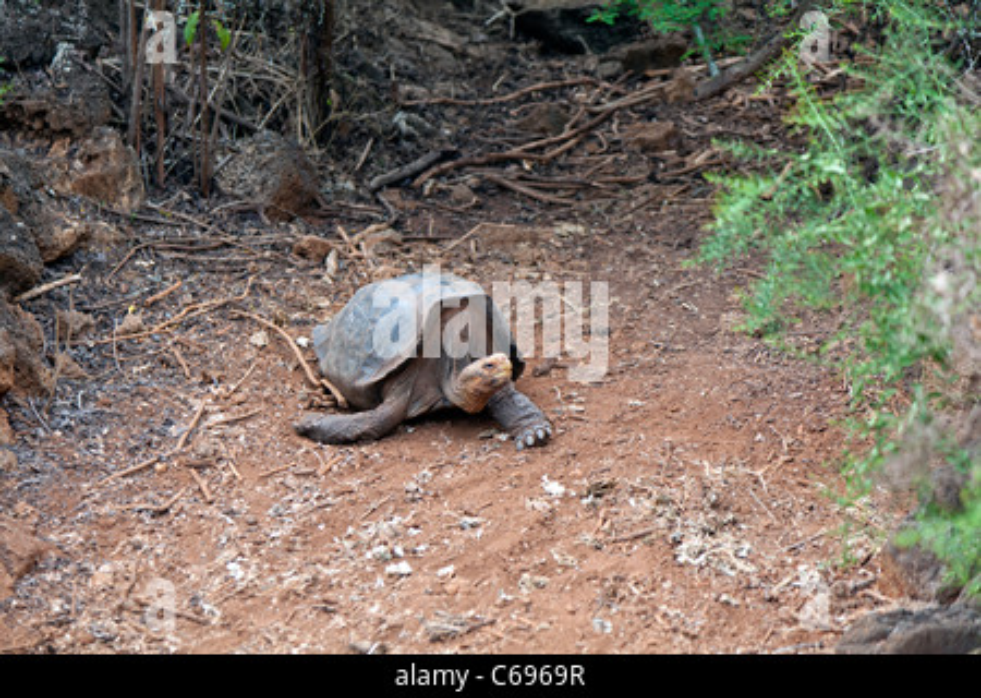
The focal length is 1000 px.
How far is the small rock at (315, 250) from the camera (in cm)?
602.3
